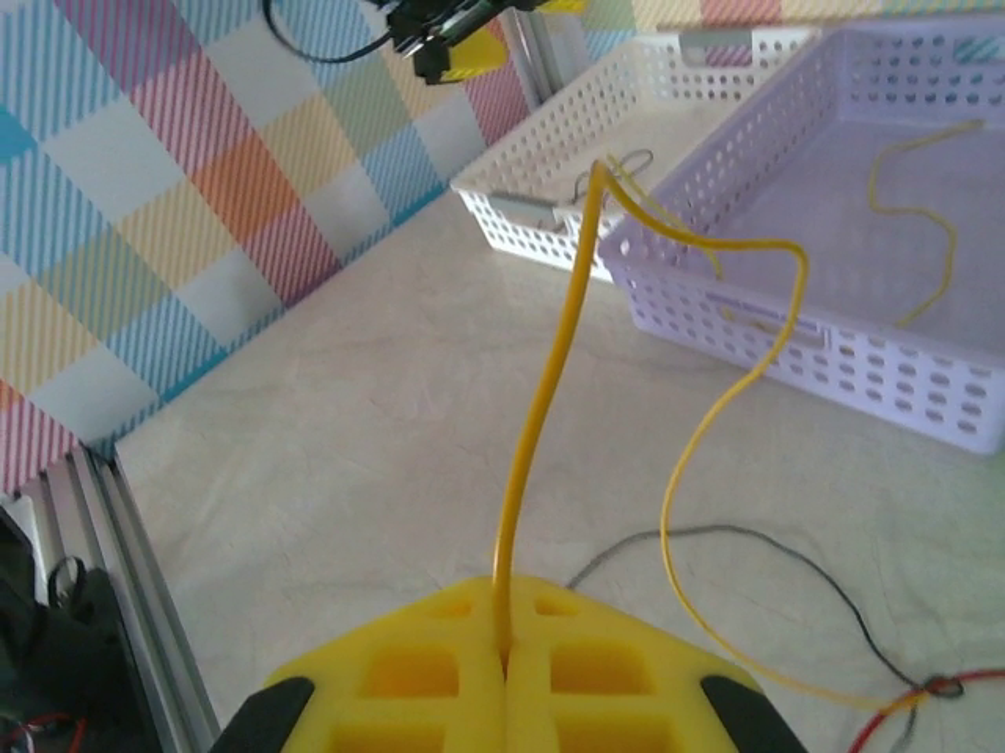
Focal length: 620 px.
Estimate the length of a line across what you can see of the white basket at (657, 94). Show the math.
Real size ≈ 30.4 cm
Opposite edges: (490, 244), (713, 31)
Apparent size = √((713 − 490)² + (244 − 31)²) = 308 px
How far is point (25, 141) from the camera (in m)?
0.540
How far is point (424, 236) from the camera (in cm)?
70.2
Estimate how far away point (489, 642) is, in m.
0.071
